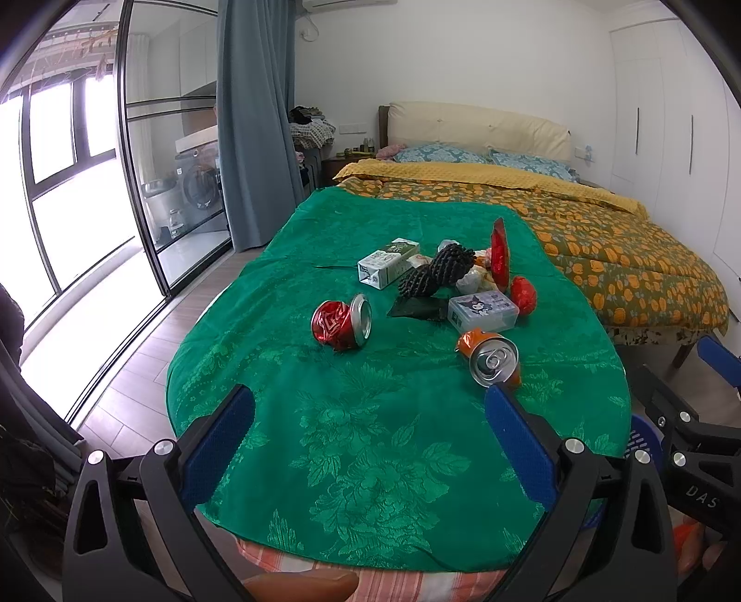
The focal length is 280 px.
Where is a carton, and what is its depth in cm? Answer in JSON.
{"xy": [388, 263], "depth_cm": 45.1}
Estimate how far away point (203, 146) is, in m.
1.839
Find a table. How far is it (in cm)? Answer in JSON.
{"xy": [260, 352], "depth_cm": 34.7}
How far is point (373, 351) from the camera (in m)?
0.344
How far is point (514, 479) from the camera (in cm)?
19.7
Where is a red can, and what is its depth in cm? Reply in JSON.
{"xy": [342, 323], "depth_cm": 32.3}
